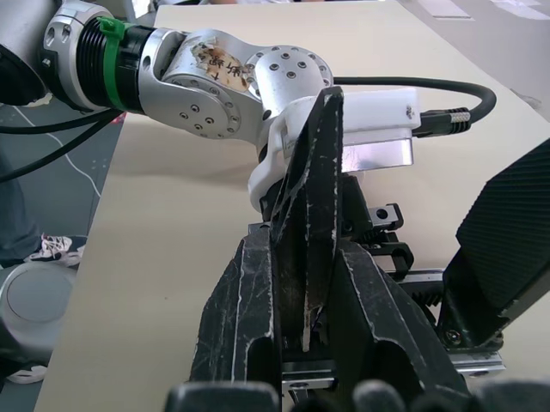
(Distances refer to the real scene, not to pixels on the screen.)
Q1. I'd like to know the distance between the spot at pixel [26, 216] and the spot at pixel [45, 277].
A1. 76.9cm.

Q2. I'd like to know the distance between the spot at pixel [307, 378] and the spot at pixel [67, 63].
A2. 21.9cm.

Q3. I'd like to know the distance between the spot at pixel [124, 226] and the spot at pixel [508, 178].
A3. 20.9cm.

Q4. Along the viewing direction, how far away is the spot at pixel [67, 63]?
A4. 20.3cm.

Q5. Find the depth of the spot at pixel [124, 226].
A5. 22.0cm.

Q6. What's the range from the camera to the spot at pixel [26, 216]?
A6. 94.3cm.

